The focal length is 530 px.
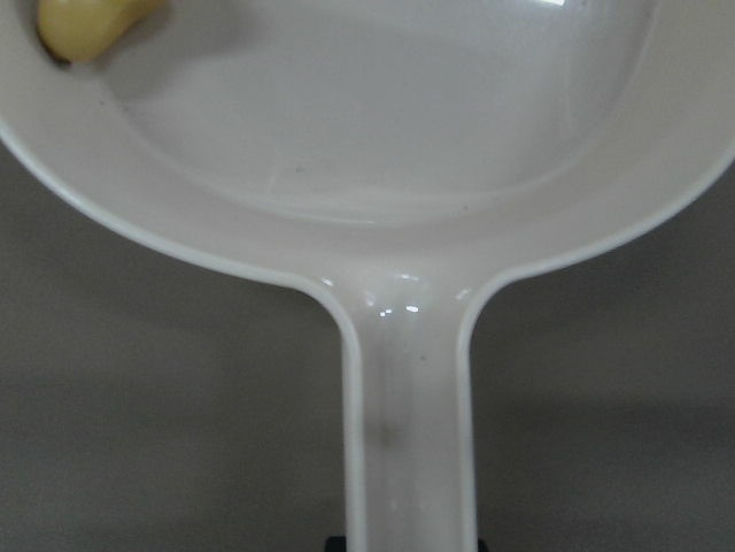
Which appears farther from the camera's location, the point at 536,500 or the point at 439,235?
the point at 536,500

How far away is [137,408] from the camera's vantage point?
0.178m

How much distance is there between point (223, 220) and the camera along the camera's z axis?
15.7 centimetres

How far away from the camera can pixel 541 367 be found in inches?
7.61

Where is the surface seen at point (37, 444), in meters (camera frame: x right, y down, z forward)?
(-0.110, 0.055, 0.176)

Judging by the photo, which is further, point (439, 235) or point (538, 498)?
point (538, 498)

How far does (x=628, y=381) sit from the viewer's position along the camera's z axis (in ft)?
0.648

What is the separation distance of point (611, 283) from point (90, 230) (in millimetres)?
180

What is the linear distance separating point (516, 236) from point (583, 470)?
0.103m

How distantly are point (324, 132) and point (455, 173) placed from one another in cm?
4.6

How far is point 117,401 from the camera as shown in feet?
0.583

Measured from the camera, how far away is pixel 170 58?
0.168m

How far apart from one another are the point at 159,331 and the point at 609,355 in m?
0.159

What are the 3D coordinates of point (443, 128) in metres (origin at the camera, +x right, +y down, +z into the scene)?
(0.026, -0.052, 0.183)

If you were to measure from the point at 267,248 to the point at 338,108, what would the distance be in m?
0.060

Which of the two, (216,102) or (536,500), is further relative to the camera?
(536,500)

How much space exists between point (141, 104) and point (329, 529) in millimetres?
155

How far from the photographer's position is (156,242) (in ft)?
0.422

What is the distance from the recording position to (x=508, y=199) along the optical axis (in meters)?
0.179

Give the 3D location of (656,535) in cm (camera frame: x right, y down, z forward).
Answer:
(11.0, 9.8, 20.3)

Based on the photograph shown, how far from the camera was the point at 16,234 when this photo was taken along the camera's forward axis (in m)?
0.168
